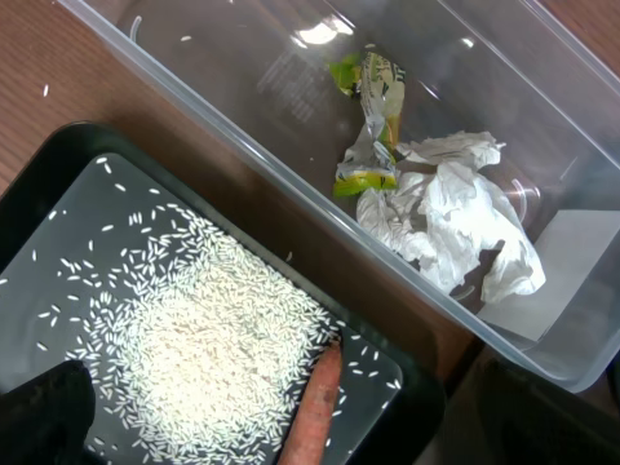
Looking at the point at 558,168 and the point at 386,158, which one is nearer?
the point at 386,158

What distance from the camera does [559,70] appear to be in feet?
0.688

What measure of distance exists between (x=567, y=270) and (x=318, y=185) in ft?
0.503

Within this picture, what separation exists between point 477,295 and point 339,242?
10.3 centimetres

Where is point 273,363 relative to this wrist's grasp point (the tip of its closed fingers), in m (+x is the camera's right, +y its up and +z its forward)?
(-0.016, -0.050, 0.172)

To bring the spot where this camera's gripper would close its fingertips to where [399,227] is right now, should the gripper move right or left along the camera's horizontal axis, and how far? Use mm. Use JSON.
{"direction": "right", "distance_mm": 58}

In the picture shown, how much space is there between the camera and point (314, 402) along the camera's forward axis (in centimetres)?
25.5

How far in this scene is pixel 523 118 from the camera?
0.833ft

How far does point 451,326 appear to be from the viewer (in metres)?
0.293

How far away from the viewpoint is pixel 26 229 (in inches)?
9.20

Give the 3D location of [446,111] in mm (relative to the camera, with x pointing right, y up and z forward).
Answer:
(91, 81, 289)

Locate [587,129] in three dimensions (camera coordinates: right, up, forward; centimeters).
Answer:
(14.6, 5.5, 23.1)

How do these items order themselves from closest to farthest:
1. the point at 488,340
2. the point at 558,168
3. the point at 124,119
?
1. the point at 488,340
2. the point at 124,119
3. the point at 558,168

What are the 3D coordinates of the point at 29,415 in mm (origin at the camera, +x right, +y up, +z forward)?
(-50, -33, 71)

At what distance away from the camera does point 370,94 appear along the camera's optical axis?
0.757 ft

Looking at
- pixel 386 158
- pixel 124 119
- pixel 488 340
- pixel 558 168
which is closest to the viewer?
pixel 488 340

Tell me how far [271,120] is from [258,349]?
5.71 inches

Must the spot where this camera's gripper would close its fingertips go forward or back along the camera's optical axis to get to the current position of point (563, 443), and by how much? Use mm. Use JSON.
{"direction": "back", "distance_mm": 26}

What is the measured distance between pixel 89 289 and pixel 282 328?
121 mm

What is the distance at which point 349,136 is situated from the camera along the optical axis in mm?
275

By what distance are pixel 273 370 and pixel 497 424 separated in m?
0.197

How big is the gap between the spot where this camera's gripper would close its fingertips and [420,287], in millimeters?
108

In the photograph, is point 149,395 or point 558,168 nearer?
point 149,395

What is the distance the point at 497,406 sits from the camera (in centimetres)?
8.7

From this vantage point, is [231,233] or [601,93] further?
[231,233]

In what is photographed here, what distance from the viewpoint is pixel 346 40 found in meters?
0.273

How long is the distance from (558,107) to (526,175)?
0.250 ft
